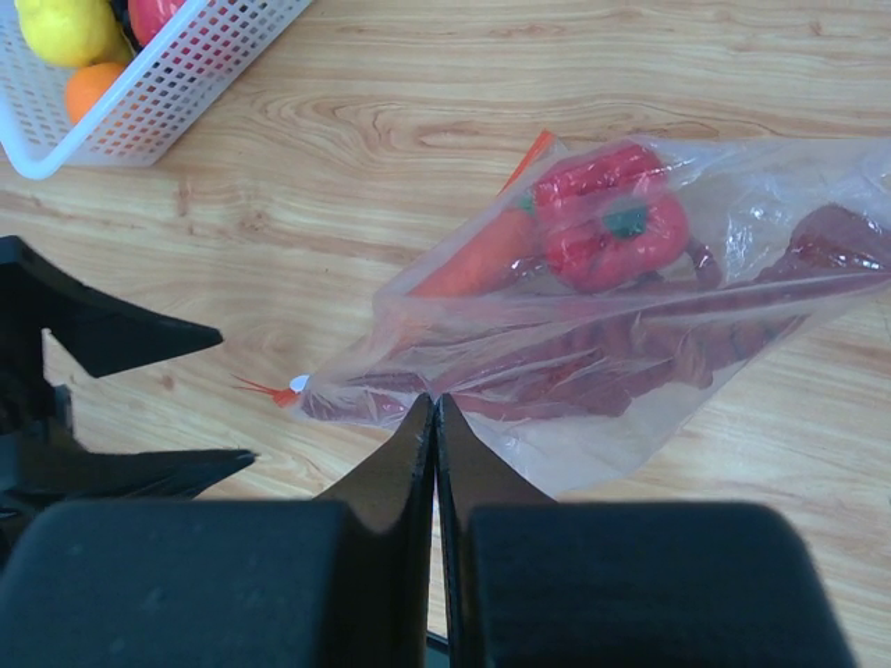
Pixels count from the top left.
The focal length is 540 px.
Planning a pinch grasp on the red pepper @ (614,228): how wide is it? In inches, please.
I'd put it at 3.3 inches.
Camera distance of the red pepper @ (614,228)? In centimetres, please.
Around 33.8 centimetres.
